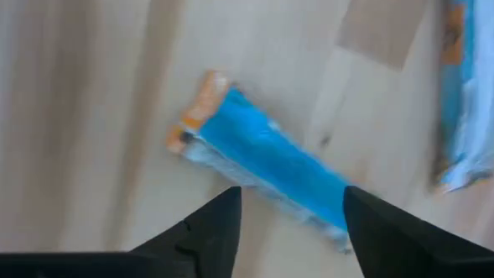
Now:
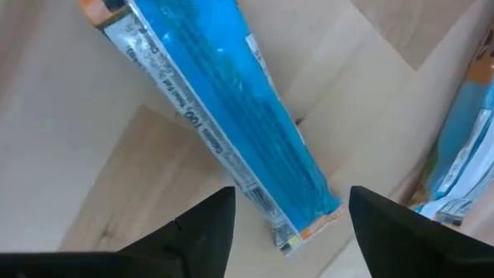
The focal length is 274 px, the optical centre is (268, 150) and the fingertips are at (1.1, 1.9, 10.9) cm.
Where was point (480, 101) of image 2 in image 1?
[459, 76]
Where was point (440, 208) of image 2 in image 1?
[466, 167]
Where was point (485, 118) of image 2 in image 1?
[468, 88]
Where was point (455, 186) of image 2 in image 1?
[470, 146]
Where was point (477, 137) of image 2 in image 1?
[469, 103]
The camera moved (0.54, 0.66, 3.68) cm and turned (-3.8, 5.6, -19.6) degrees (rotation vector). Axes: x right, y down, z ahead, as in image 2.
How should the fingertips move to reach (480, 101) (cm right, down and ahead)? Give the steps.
Match in image 1: (459, 76)
Lens distortion: small
Corrected for the turn = (459, 76) rotated by (3.8, -5.6, 19.6) degrees = (440, 123)
Shift in x = 440 − 480 = -40 px
Pixels from centre = 440 − 268 = 172 px
Depth = (focal length × move right − pixels from centre × move ahead) / shift = (274 × 0.54 − 172 × 3.68) / (-40) = (147.96 − 632.96) / (-40) = -485 / (-40) = 12.1 cm
Right of the camera = (x − centre x) × depth / focal length = (480 − 268) × 12.1 / 274 = 9.4 cm
Down from the camera = (y − centre y) × depth / focal length = (101 − 150) × 12.1 / 274 = -2.2 cm
Offset = (right, down, depth) − fingertips = (9.4, -2.2, 12.1) − (1.1, 1.9, 10.9) = (8.3, -4.1, 1.2) cm
Would closing now pinch that exact spot? no
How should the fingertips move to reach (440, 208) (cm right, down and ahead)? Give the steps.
Match in image 1: (466, 167)
Lens distortion: small
Corrected for the turn = (466, 167) rotated by (3.8, -5.6, 19.6) degrees = (414, 205)
Shift in x = 414 − 440 = -26 px
Pixels from centre = 414 − 268 = 146 px
Depth = (focal length × move right − pixels from centre × move ahead) / shift = (274 × 0.54 − 146 × 3.68) / (-26) = (147.96 − 537.28) / (-26) = -389.32 / (-26) = 15.0 cm
Right of the camera ≈ 9.6 cm
Down from the camera ≈ 3.2 cm
Offset = (right, down, depth) − fingertips = (9.6, 3.2, 15.0) − (1.1, 1.9, 10.9) = (8.5, 1.3, 4.1) cm
Would closing now pinch that exact spot? no
